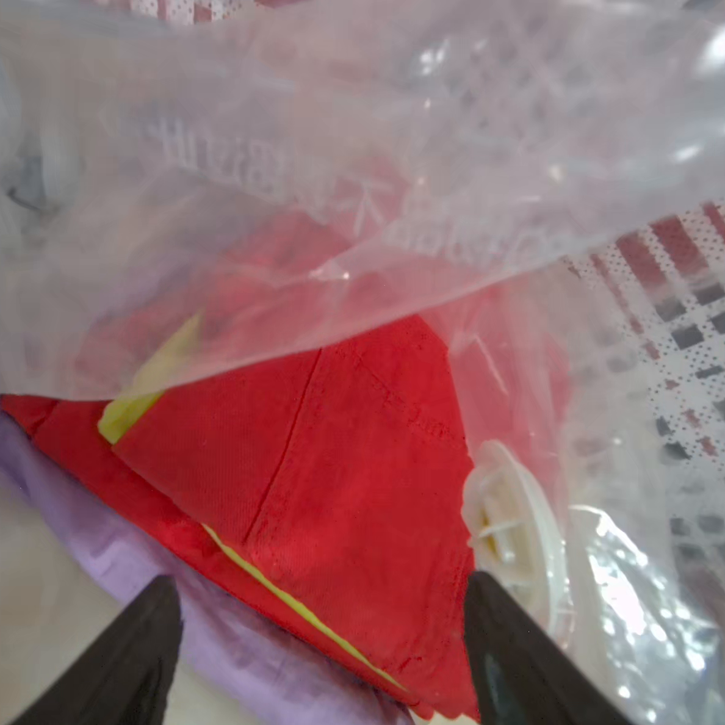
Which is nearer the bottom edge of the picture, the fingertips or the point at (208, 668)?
the point at (208, 668)
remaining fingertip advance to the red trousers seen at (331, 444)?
10.6 centimetres
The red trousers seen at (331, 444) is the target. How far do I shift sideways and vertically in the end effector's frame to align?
0.6 centimetres right / 4.1 centimetres down
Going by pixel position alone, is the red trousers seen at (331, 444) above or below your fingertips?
above
